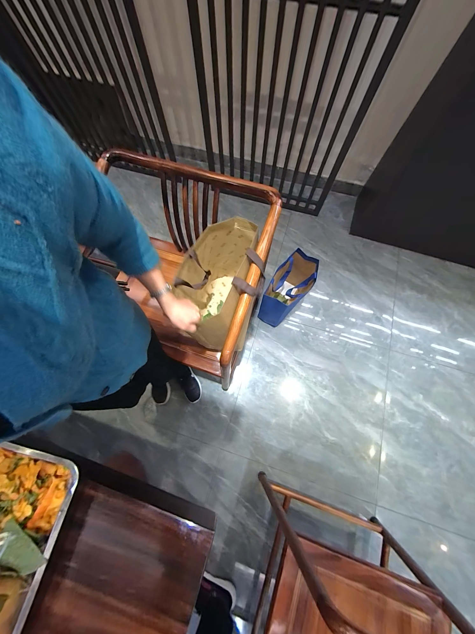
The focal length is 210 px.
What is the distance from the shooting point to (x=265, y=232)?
2.087 ft

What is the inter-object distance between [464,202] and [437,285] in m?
0.484

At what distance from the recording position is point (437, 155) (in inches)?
43.61

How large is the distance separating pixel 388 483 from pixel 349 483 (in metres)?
0.208

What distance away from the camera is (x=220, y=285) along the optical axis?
921mm

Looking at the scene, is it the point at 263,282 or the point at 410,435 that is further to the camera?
the point at 410,435

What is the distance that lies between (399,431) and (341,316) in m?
0.685

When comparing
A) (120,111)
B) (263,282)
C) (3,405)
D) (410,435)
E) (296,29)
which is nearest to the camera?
(3,405)

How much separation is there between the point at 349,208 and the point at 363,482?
1.762m

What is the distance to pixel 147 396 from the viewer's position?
1173mm

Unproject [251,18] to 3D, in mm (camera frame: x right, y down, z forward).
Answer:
(61, -1357, 955)

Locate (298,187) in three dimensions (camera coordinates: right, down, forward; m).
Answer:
(0.492, -1.036, 1.687)

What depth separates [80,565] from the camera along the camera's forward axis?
0.409m

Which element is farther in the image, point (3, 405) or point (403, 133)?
point (403, 133)

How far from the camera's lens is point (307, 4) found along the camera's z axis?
76.3 centimetres

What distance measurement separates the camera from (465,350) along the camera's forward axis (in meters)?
1.256

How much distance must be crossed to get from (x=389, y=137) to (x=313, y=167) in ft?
1.535

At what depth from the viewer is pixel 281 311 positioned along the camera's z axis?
103.1 cm

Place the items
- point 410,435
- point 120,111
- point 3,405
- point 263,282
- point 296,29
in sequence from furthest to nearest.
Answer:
point 120,111 > point 410,435 > point 296,29 > point 263,282 > point 3,405

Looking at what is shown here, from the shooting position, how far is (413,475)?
1.070 m

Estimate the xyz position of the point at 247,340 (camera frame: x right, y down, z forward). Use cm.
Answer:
(6.2, 14.5, 130.0)

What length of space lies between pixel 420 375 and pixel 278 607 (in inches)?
49.54

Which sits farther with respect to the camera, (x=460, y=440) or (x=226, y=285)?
(x=460, y=440)
